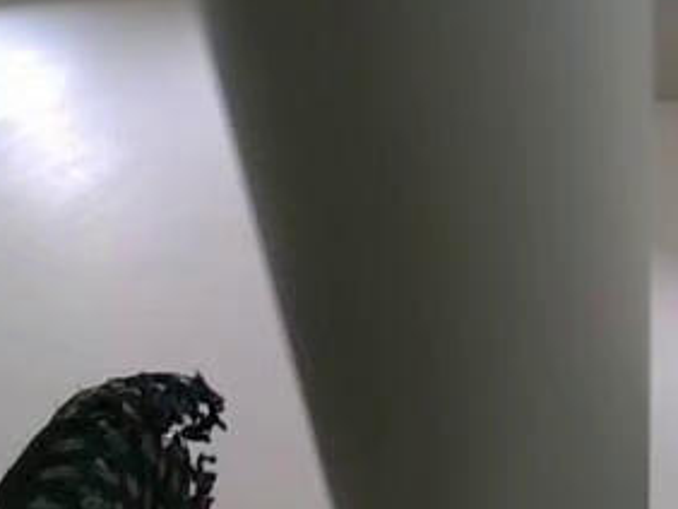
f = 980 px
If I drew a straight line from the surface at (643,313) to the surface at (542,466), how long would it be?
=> Around 1.4 cm.
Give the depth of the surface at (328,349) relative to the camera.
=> About 6.9 cm.
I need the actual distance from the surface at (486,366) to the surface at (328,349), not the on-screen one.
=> 1.1 cm or so.
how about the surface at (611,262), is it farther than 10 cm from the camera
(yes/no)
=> no
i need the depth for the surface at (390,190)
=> It's roughly 6.3 cm from the lens.
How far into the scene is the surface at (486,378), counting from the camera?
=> Roughly 6.8 cm.
